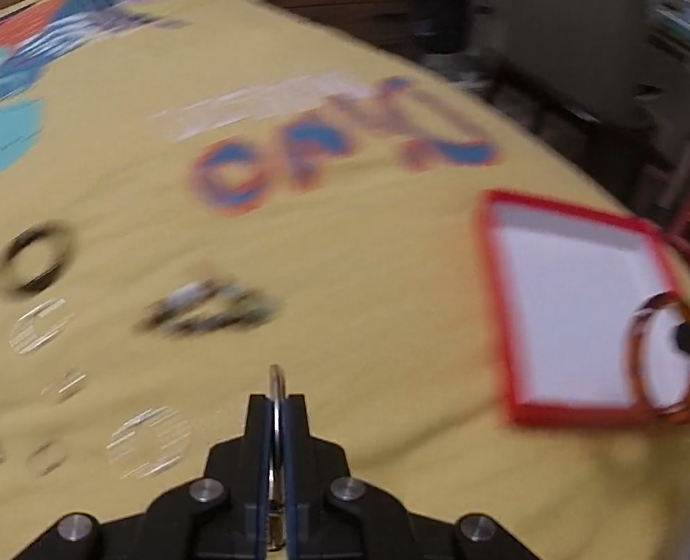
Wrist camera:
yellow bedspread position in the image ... [352, 163]
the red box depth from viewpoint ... 29.2 centimeters
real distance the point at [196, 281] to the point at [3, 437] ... 18.9 centimeters
